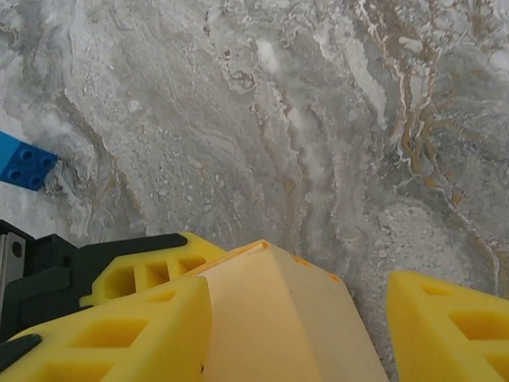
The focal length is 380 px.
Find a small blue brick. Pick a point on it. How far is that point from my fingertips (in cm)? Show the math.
Where the fingertips would meet: pixel (297, 291), depth ≈ 9.3 cm
Small blue brick: pixel (16, 159), depth ≈ 27.8 cm
Ahead = object depth − fingertip depth = 27.8 − 9.3 = 18.5 cm
Right of the fingertips ≈ -20.5 cm
Down from the fingertips ≈ -2.6 cm
Distance = √(ahead² + right² + down²) = √(18.5² + (-20.5)² + (-2.6)²) = 27.7 cm
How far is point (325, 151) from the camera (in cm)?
22.9
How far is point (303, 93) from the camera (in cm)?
24.9
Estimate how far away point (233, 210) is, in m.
0.235
